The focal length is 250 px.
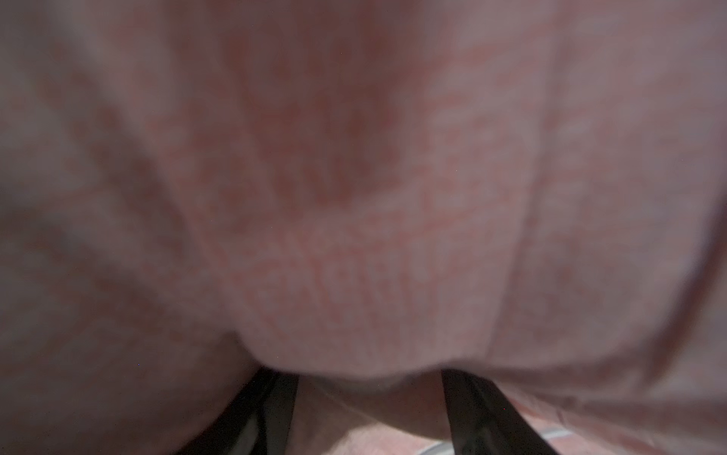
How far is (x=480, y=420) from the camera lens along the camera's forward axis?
7.1cm

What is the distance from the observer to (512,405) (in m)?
0.07

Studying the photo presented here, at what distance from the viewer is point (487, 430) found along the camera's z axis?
0.217ft

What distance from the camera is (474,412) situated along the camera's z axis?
0.07 metres

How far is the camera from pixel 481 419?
0.231 feet
